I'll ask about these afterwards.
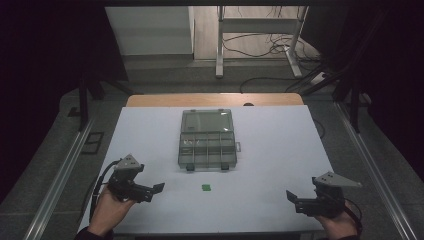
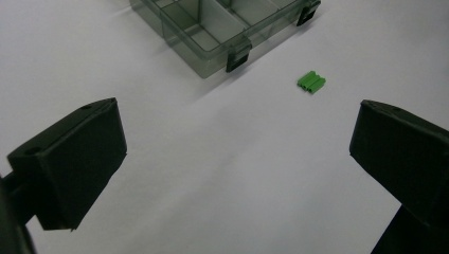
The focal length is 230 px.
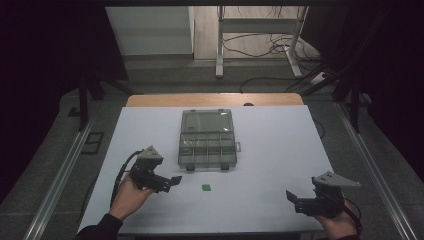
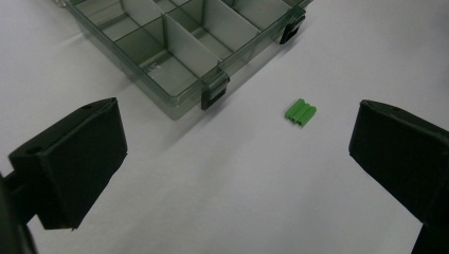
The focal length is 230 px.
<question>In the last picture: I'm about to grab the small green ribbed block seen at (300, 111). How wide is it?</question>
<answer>For the small green ribbed block seen at (300, 111), the width is 2.1 centimetres.</answer>
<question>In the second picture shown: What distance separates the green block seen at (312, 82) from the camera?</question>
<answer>The camera depth at the green block seen at (312, 82) is 24.0 centimetres.</answer>
